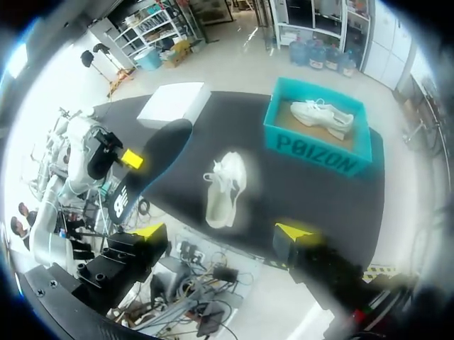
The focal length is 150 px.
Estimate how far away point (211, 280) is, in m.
1.014
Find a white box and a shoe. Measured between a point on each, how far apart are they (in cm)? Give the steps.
White box: pixel (174, 102), depth ≈ 70.6 cm
Shoe: pixel (228, 177), depth ≈ 49.8 cm
Difference across the image ≈ 47.6 cm
Depth difference = 70.6 − 49.8 = 20.8 cm
Straight-line distance = √(difference across the image² + depth difference²) = √(47.6² + 20.8²) = 51.9 cm
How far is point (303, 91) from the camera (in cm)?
51.2
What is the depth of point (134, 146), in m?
0.839
